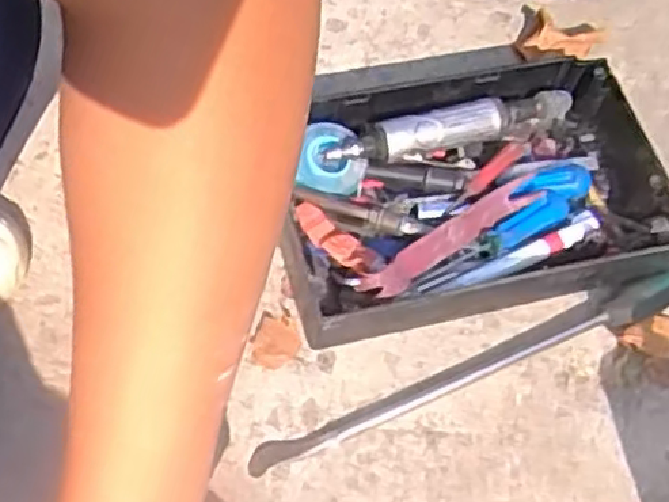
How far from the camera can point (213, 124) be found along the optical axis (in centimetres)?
23.2

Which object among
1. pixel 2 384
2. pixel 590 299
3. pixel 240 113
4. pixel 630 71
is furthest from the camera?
pixel 630 71

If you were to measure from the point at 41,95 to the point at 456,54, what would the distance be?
0.355 metres

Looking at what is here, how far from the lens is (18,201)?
0.643 m

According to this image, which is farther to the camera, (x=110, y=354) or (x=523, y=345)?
(x=523, y=345)

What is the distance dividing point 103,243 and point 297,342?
0.373 meters

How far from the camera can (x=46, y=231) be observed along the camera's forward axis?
25.11 inches

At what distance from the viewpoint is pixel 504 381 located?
62.0 cm

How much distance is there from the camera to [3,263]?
0.592m

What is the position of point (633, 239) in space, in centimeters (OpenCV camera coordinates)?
(22.1, -0.9, 63.9)

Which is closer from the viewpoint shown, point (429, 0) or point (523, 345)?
point (523, 345)

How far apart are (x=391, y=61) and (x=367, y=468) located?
0.352m

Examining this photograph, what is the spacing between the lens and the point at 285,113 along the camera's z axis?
0.245 meters

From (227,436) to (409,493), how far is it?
0.425ft

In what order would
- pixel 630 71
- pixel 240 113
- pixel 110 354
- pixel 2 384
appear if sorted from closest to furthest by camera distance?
pixel 240 113 < pixel 110 354 < pixel 2 384 < pixel 630 71

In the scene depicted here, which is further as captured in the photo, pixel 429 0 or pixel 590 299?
pixel 429 0

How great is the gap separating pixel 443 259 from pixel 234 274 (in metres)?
0.364

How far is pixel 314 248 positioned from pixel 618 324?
0.232 metres

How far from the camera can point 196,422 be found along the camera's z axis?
0.285 metres

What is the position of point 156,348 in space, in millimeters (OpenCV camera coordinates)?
(-56, 31, 266)

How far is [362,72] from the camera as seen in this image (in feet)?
2.418

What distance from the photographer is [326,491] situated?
22.64 inches

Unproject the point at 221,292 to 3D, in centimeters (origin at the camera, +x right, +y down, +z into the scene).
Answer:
(-3.5, 1.3, 26.3)
